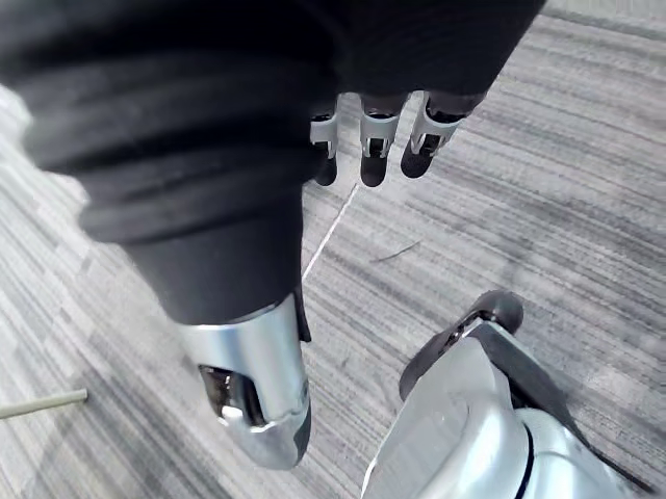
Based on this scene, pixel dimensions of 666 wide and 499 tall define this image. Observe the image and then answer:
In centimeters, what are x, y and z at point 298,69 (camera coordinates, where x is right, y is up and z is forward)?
(-0.4, 3.2, 5.4)

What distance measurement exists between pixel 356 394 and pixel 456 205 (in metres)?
0.314

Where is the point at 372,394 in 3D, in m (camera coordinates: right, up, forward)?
(0.069, -0.194, 0.457)

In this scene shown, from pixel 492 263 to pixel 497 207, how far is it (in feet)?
0.262

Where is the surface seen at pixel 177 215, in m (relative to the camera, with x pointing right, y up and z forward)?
(-0.024, 0.008, 0.053)

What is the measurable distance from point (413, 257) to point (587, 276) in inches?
8.34

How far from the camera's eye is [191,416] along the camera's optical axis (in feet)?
1.844

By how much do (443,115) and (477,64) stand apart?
0.043 meters

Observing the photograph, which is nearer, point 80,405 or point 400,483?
point 400,483

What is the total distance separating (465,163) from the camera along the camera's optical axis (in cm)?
46.8

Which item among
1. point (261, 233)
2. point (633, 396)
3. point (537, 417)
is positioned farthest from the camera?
point (633, 396)

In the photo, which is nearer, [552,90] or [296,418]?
[296,418]

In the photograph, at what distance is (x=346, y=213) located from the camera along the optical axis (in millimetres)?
522

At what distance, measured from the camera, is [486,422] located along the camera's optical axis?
11.9cm

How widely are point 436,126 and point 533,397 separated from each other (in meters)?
0.141

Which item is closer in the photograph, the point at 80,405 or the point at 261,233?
the point at 261,233

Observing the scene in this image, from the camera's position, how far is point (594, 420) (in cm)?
36.7

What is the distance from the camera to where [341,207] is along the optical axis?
1.726 feet

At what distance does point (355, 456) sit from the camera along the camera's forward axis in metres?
0.453

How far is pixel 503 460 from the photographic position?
0.107m

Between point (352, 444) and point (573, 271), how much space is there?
1.239 ft

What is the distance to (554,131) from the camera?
42.8 centimetres

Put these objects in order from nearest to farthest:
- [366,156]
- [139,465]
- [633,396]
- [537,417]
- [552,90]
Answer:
[537,417]
[366,156]
[633,396]
[552,90]
[139,465]
